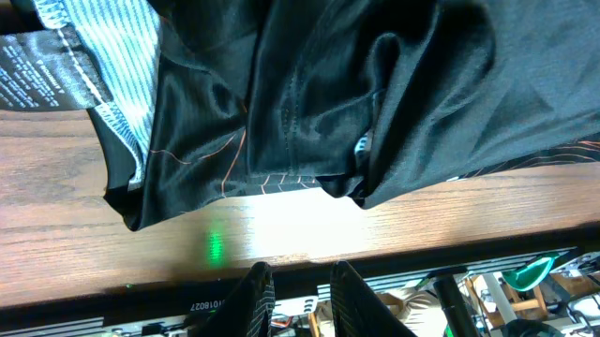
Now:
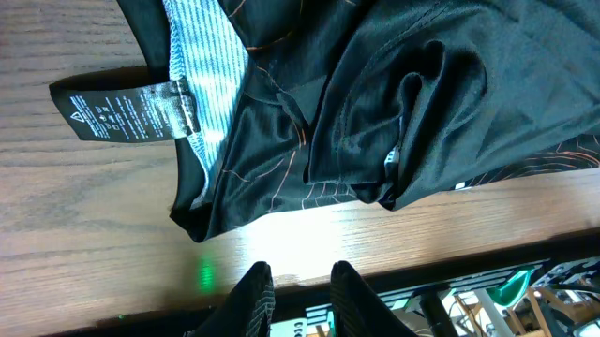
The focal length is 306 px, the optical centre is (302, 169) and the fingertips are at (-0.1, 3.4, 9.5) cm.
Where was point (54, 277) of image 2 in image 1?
[56, 249]
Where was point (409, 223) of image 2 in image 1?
[435, 207]
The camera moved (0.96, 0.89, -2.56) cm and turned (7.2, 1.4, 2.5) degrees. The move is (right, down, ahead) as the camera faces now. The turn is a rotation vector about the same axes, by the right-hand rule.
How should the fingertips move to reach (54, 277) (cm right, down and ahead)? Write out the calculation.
Same point in image 1: (56, 249)
Lens distortion: small
Without the rotation = (56, 249) rotated by (-7.2, -1.4, -2.5) degrees = (37, 306)
Shift in y = 306 - 277 = 29 px
Pixels from centre = 306 - 169 = 137 px
Depth = (focal length * move down - pixels from centre * move ahead) / shift = (306 * 0.89 - 137 * (-2.56)) / 29 = (272.34 - (-350.72)) / 29 = 623.06 / 29 = 21.5 cm
Right of the camera: about -17.7 cm
Down from the camera: about 7.8 cm
Offset = (right, down, depth) - fingertips = (-17.7, 7.8, 21.5) - (-0.1, 3.4, 9.5) = (-17.6, 4.4, 12.0) cm
If I closed now, would that point be between the fingertips? no
